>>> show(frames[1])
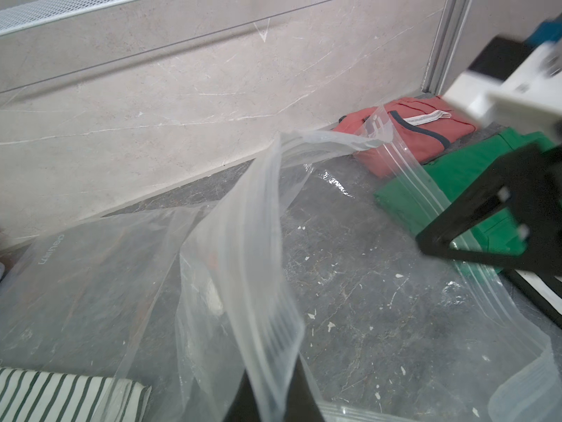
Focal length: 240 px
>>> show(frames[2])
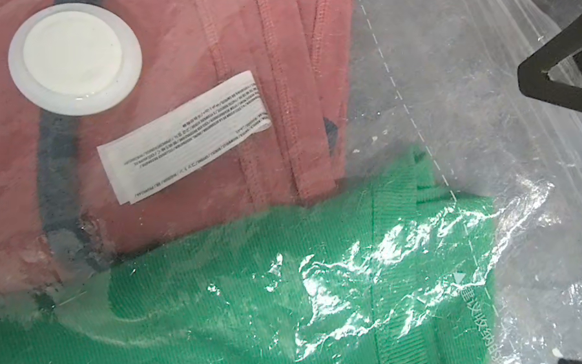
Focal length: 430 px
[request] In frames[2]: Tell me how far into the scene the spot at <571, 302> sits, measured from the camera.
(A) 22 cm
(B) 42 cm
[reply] A
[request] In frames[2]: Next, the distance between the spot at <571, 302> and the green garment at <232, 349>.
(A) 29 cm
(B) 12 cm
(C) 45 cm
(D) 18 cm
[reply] D
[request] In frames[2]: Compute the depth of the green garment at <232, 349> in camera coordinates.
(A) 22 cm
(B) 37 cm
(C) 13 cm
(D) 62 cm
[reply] A
